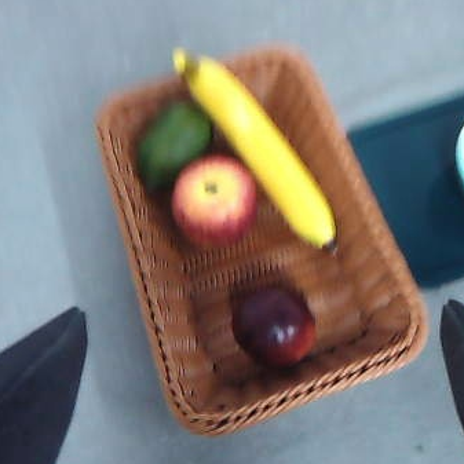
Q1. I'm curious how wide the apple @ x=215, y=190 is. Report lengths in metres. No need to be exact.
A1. It measures about 0.07 m.

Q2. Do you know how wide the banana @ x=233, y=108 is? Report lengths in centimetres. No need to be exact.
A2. 4 cm or so.

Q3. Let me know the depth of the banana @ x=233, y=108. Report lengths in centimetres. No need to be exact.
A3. Close to 53 cm.

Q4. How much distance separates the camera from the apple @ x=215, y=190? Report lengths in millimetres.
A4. Close to 484 mm.

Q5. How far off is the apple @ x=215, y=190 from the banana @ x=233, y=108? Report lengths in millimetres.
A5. About 82 mm apart.

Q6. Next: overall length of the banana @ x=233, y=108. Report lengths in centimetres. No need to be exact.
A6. I make the banana @ x=233, y=108 about 19 cm.

